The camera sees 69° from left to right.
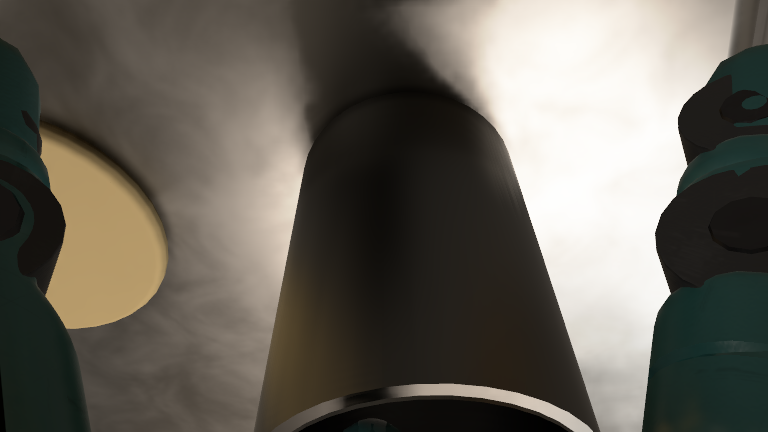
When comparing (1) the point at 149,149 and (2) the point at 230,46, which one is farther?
(1) the point at 149,149

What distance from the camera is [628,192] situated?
1.115ft

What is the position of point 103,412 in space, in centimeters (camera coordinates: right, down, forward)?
(-24.1, 16.9, 48.4)

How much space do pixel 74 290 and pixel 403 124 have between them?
0.25m

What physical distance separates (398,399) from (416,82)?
18.2 cm

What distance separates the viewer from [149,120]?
1.011ft

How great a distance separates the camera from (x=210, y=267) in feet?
1.24

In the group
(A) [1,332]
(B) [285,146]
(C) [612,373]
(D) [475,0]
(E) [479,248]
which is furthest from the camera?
(C) [612,373]

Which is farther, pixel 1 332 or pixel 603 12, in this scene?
pixel 603 12

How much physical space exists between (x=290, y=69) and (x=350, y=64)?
0.102 ft

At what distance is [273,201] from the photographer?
34.3 centimetres

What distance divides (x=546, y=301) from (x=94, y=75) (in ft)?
0.82

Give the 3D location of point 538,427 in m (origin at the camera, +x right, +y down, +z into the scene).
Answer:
(0.067, 0.091, 0.244)

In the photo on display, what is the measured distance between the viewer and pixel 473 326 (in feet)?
0.58

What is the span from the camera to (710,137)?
0.09m

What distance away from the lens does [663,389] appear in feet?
0.21

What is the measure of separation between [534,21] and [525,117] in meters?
0.05

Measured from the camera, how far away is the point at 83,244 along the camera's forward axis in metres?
0.34

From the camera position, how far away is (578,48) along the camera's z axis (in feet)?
0.93

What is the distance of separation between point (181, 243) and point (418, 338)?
9.48 inches

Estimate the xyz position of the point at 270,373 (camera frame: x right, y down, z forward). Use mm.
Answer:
(-40, 56, 199)

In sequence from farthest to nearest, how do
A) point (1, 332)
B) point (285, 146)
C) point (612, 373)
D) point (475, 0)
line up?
1. point (612, 373)
2. point (285, 146)
3. point (475, 0)
4. point (1, 332)

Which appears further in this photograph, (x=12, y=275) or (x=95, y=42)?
(x=95, y=42)
